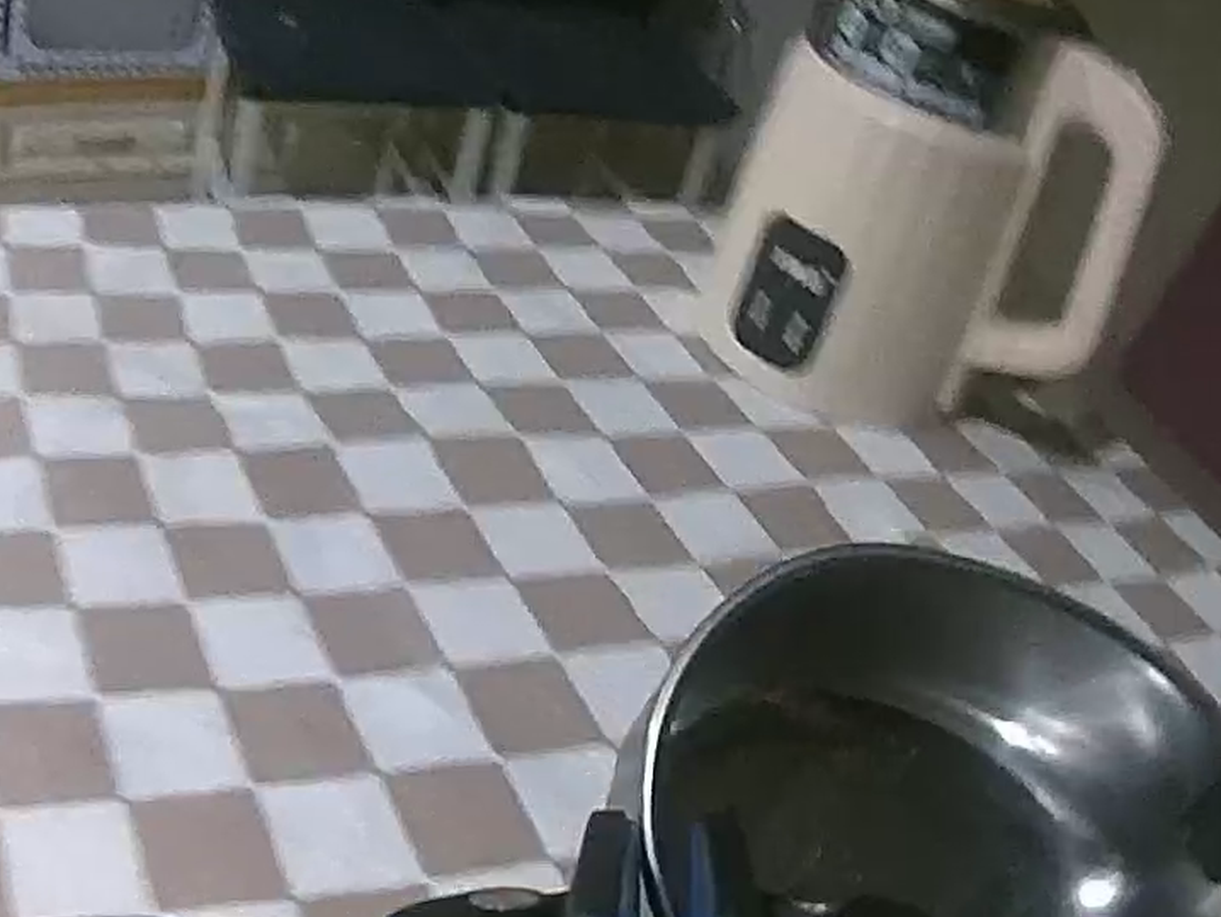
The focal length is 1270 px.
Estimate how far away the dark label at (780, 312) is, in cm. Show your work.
Actual size ≈ 6.6 cm
Endpoints: (763, 359), (812, 232)
Size in the image = sqrt((812 - 763)^2 + (359 - 232)^2) = 136 px
Distance = focal length * actual size / size in the image = 1270 * 6.6 / 136 = 61.6 cm
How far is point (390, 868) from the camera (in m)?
0.350
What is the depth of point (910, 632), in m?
0.209
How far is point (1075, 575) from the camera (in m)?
0.560
